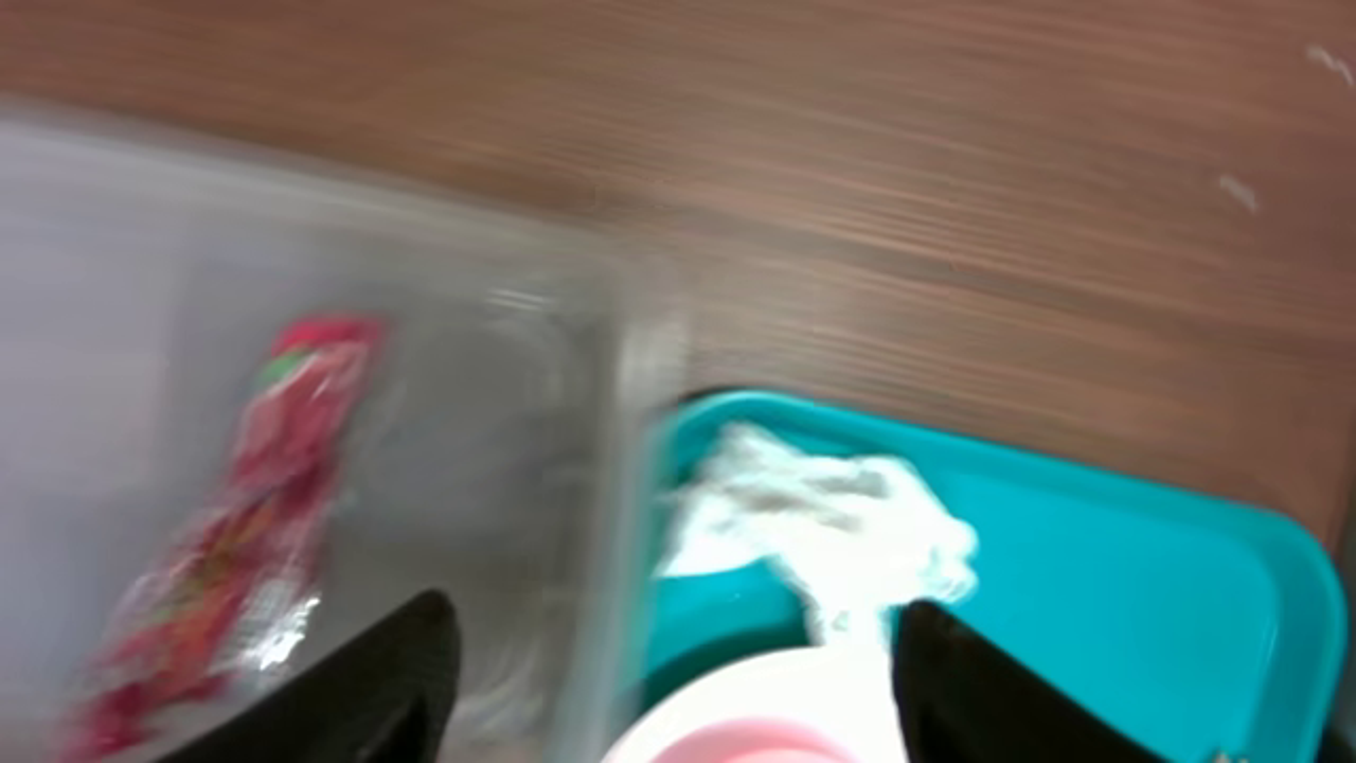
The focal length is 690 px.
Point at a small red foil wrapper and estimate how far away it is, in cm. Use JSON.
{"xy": [234, 528], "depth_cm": 24.1}
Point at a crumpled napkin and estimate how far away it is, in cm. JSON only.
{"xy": [825, 520], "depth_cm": 25.0}
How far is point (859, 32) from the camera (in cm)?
26.5
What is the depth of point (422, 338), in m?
0.250
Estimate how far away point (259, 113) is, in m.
0.242
